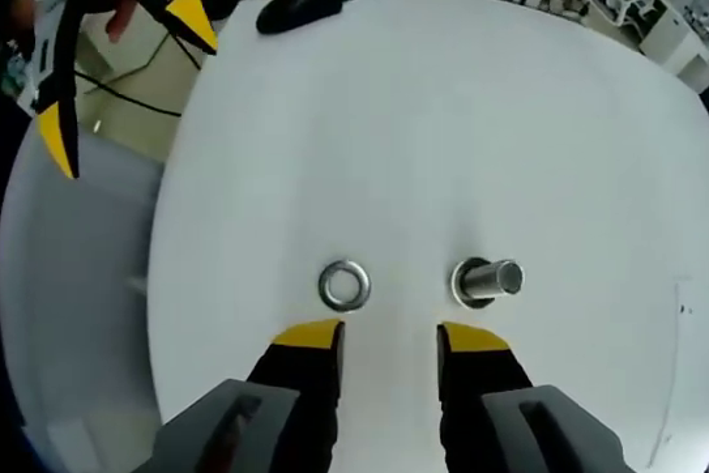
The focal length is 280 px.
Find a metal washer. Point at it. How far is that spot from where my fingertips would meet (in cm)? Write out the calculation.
Where the fingertips would meet: at (387, 332), depth ~ 12.5 cm
Metal washer: at (350, 267), depth ~ 18.7 cm
Forward = object depth - fingertip depth = 18.7 - 12.5 = 6.2 cm
Right of the fingertips ~ -2.4 cm
Down from the fingertips ~ -1.9 cm
Straight-line distance = sqrt(forward**2 + right**2 + down**2) = sqrt(6.2**2 + (-2.4)**2 + (-1.9)**2) = 6.9 cm
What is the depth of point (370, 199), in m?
0.204
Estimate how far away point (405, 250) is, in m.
0.192
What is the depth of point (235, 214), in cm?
19.8
